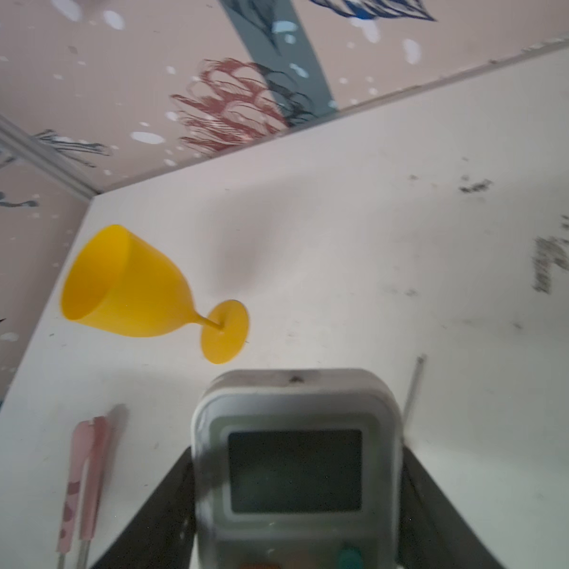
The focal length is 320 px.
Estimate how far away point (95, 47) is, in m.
0.47
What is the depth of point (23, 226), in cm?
67.3
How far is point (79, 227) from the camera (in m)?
0.77
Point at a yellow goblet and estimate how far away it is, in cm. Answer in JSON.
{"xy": [125, 295], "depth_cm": 24.6}
